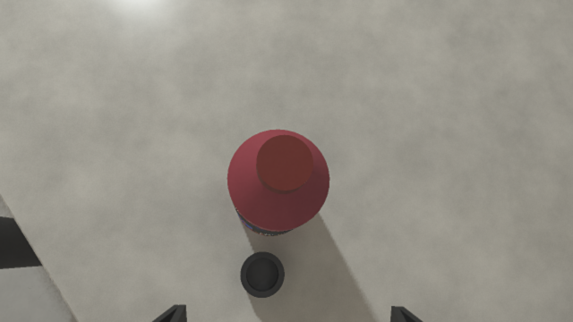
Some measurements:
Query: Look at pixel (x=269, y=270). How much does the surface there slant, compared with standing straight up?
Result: About 90 deg
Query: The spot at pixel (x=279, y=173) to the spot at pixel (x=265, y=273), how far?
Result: About 14.9 centimeters
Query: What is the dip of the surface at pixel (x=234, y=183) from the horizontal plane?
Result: About 55 deg
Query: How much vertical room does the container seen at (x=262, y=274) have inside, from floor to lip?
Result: About 1.4 centimeters
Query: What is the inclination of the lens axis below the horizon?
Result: About 75 deg
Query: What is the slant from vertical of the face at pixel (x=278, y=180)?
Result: About 90 deg
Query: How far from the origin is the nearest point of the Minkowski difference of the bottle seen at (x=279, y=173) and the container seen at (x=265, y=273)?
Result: About 1.3 centimeters
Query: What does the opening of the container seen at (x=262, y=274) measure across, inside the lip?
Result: About 2.6 centimeters
